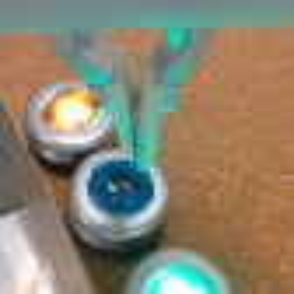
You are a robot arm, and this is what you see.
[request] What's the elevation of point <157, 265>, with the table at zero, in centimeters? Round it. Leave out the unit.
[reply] 4
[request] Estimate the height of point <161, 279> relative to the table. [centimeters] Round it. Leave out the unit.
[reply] 4
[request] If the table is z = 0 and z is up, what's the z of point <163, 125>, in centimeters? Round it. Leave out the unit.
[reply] 0
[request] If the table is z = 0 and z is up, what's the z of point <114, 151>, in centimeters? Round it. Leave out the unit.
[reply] 4
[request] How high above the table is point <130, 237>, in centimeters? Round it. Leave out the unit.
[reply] 3
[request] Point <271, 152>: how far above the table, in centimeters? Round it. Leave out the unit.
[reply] 0
